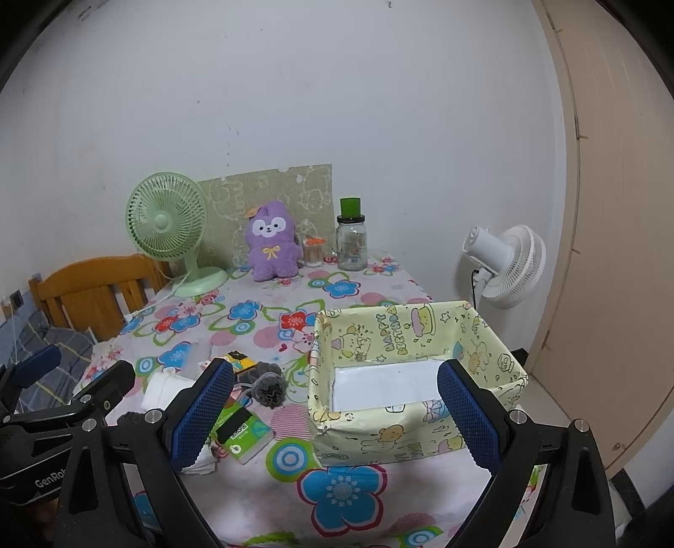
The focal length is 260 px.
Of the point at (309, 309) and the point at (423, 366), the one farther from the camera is the point at (309, 309).
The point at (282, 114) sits 614 mm from the camera.
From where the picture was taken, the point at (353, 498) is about 185 mm away.
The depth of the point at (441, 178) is 745 mm.
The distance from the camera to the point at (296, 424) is 270 mm.
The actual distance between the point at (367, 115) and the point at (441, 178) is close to 313 mm.
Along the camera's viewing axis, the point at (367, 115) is 641 mm out.
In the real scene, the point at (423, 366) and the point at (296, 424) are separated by 183 mm, point to point.
